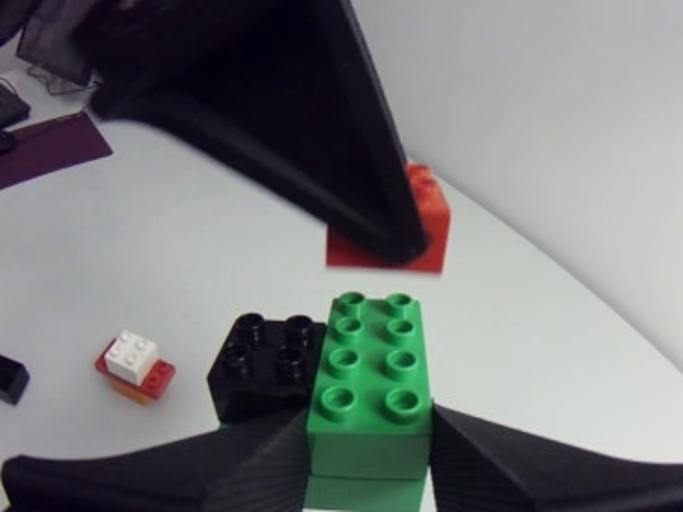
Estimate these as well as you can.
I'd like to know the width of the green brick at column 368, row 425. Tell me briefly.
About 1.2 in across.
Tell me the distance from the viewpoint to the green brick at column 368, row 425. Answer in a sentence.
It's about 3.9 in away.
